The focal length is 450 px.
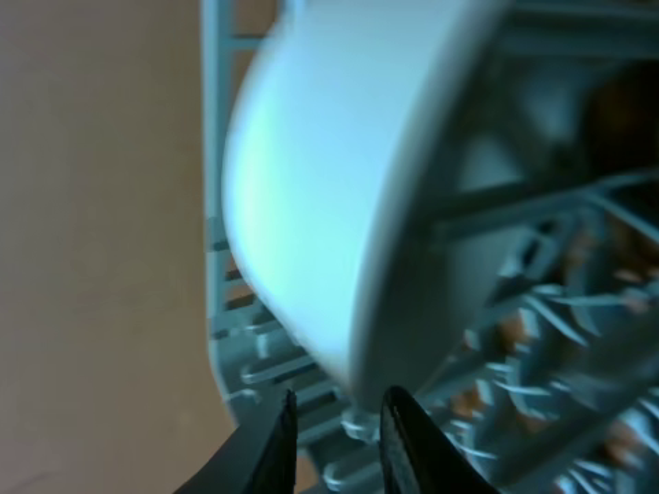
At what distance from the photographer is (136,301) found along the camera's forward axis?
0.392 meters

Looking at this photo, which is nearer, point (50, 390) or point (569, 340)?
point (569, 340)

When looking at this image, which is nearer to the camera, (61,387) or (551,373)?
(551,373)

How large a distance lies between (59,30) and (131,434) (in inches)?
16.59

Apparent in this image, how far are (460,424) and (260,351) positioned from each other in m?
0.180

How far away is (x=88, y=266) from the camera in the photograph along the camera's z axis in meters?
0.348

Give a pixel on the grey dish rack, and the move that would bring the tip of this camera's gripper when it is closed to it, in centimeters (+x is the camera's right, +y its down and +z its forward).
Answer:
(560, 342), offset (9.3, 0.5, 8.5)

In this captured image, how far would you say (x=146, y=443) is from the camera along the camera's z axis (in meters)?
0.527

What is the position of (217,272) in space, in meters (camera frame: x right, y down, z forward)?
(-0.080, 0.018, 0.322)

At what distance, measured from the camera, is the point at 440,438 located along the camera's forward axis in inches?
2.71

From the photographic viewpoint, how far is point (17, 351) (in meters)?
0.362

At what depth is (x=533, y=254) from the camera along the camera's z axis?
18.2 cm

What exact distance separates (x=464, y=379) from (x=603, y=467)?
0.067 metres

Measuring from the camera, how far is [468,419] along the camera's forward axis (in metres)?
0.241

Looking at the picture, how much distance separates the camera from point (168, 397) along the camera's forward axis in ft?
1.626

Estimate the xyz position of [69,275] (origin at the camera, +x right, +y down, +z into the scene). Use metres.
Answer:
(-0.200, 0.022, 0.344)

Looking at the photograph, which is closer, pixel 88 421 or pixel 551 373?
pixel 551 373

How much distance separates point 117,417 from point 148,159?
0.998ft

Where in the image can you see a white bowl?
(328, 179)
